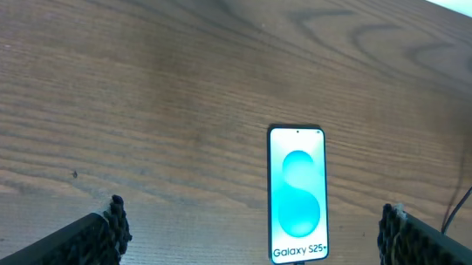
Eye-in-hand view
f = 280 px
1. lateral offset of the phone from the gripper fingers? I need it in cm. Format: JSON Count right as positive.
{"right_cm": 5.0}
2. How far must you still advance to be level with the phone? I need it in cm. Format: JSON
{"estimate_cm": 19.6}
